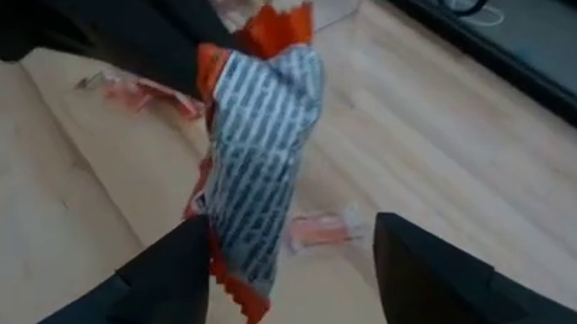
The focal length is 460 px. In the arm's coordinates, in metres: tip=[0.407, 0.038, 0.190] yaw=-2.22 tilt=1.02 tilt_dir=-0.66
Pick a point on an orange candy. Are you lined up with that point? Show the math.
Orange candy: at (260, 162)
Spot straight below the gripper: (286, 228)
Offset right in the image: about -0.007 m
Offset up in the image: about 0.001 m
Image right, in the arm's axes = (cos(yaw), sin(yaw)) = (cos(-2.22), sin(-2.22)) = (-0.605, -0.797)
Image up, in the arm's axes = (-sin(yaw), cos(yaw)) = (0.797, -0.605)
Move = offset right * image right + offset up * image up = -0.007 * (-0.605, -0.797) + 0.001 * (0.797, -0.605) = (0.005, 0.005) m
Target = tip + move = (0.407, 0.038) + (0.005, 0.005) = (0.412, 0.043) m
Length of the move = sqrt(0.005^2 + 0.005^2) = 0.007 m
Lined up (within 0.02 m)? 0.007 < 0.02, so yes
